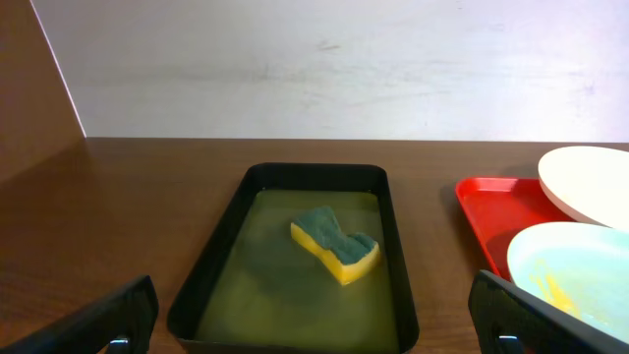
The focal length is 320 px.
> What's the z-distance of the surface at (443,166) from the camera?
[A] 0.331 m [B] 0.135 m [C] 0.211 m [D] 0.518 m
D
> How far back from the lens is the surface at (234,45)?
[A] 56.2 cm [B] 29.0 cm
A
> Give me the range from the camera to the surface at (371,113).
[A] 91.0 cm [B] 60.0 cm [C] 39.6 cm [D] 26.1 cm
B
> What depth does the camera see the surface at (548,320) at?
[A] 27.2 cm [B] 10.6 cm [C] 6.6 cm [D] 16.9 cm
C
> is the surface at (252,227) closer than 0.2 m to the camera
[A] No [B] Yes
A
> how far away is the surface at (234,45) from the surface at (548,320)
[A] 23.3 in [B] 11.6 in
A
